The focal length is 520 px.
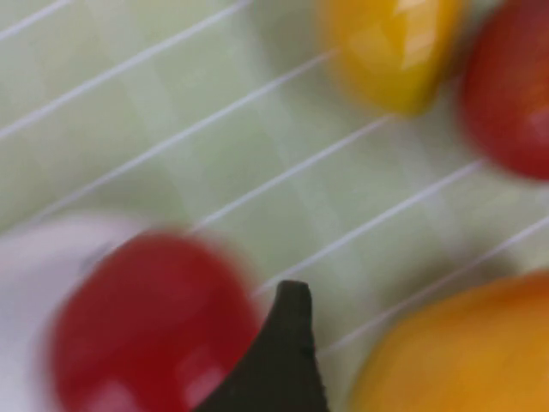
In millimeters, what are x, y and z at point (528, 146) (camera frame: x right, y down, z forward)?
(96, -25, 194)

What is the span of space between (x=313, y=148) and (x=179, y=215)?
0.07 meters

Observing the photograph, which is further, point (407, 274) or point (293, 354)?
point (407, 274)

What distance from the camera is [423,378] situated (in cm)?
19.0

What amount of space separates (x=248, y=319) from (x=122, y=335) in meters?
0.04

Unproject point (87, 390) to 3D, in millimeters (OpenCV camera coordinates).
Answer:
(-57, 55, 162)

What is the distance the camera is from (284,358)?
75 mm

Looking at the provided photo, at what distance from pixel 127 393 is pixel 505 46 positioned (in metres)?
0.18

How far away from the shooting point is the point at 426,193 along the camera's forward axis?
0.799 ft

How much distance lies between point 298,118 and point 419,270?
0.09 meters

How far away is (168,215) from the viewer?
0.24 metres

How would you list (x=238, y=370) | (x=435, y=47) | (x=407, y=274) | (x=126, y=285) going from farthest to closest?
(x=407, y=274) > (x=435, y=47) > (x=126, y=285) > (x=238, y=370)

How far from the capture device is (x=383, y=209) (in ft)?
0.80

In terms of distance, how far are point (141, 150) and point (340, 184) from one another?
9.5 cm

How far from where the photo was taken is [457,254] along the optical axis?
0.24 meters

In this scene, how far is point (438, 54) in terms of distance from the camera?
0.662 feet

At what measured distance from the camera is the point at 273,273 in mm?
242

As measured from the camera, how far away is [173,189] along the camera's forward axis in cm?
24.2

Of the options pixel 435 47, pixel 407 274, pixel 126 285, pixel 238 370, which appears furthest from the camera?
pixel 407 274

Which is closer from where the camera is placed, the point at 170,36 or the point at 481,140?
the point at 481,140

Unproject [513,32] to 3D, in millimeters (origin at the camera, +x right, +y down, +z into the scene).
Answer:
(88, -66, 191)

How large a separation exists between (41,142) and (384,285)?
0.568 feet

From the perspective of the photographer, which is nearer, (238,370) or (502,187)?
(238,370)
